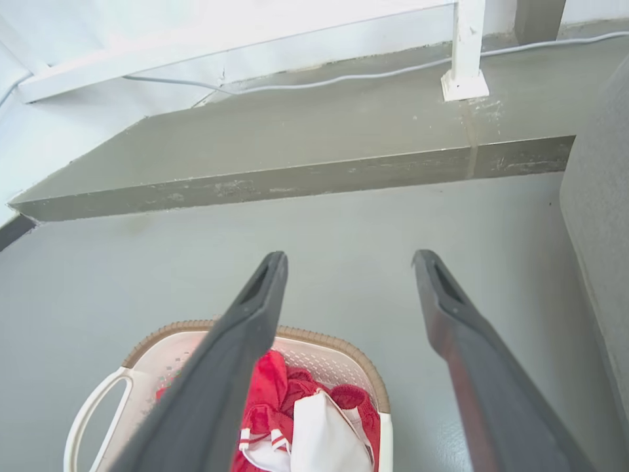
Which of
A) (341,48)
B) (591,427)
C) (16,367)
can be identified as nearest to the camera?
(591,427)

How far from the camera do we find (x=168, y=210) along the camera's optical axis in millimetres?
697

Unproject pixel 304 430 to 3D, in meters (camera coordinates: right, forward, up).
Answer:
(-0.009, 0.308, -0.187)

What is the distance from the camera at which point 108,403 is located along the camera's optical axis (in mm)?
480

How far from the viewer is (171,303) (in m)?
0.55

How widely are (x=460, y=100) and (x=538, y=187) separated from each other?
193mm

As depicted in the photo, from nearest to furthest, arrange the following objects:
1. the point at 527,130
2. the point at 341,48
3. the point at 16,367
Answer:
the point at 527,130
the point at 16,367
the point at 341,48

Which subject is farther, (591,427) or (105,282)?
(105,282)

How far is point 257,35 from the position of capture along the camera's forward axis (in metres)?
0.50

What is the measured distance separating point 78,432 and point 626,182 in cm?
51.1

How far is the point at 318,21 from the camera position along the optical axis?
0.47 metres

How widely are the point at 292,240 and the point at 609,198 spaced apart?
41.9cm

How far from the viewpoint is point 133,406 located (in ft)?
1.13

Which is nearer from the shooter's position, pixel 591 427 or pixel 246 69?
pixel 591 427

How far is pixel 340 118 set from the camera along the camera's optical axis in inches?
23.26

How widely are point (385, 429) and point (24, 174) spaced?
0.92 m

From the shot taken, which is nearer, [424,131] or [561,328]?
[561,328]

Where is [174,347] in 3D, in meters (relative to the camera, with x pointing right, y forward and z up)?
(-0.153, 0.363, -0.123)

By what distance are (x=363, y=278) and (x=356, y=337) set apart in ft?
0.28

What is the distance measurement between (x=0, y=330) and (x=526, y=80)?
3.554 ft

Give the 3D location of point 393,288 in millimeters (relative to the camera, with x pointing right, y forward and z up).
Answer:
(112, 446, -75)

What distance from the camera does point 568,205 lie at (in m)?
0.31

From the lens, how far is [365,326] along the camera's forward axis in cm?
42.7
